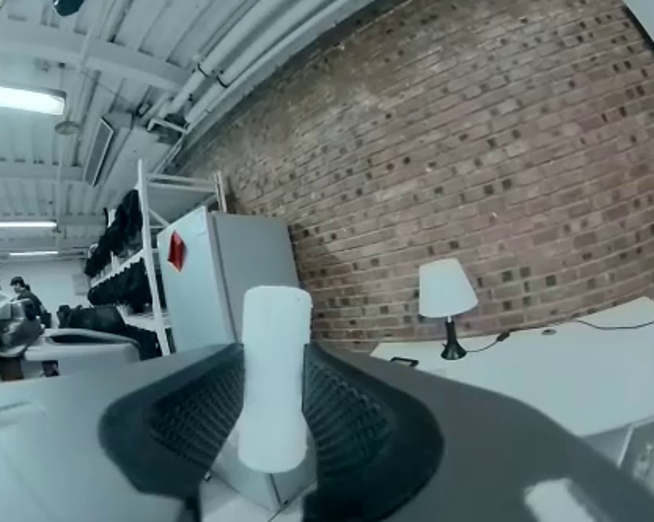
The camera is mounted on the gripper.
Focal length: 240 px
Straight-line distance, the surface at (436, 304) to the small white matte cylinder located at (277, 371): 82 cm.
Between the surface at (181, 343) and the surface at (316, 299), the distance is 76 cm.
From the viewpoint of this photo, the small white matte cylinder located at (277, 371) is 11 cm away.
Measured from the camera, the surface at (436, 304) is 82 cm away.
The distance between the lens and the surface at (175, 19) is 84 cm.
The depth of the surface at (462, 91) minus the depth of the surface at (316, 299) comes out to -52 cm.
